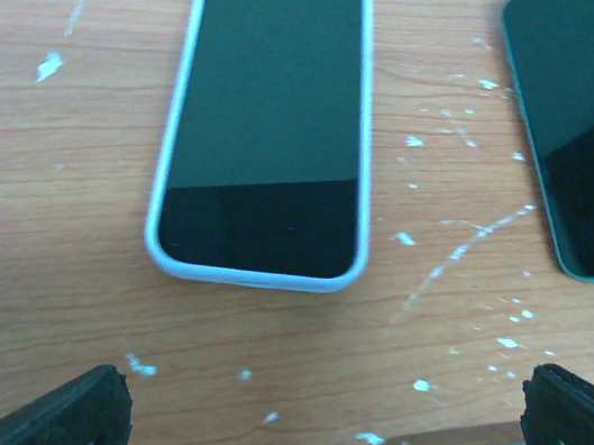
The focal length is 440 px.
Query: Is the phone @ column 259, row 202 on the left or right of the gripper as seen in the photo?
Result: left
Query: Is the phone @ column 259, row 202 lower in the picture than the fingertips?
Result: no
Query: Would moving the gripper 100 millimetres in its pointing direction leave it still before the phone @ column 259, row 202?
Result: no
